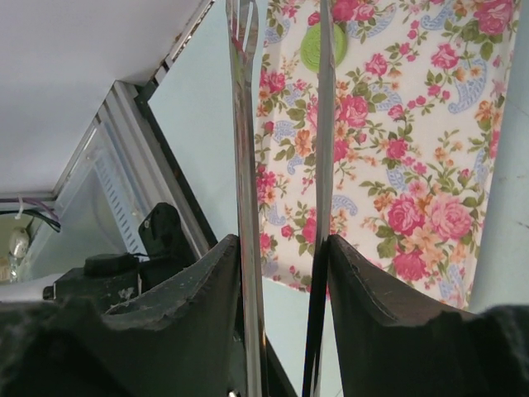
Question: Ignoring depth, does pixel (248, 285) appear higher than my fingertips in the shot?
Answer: No.

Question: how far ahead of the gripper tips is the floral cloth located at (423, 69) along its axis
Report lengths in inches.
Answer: That'd be 6.7 in.

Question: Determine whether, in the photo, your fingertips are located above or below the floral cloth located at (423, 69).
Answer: The fingertips appear below the floral cloth located at (423, 69) in the photo.

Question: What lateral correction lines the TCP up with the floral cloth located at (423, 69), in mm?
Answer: Should be 109 mm to the right.

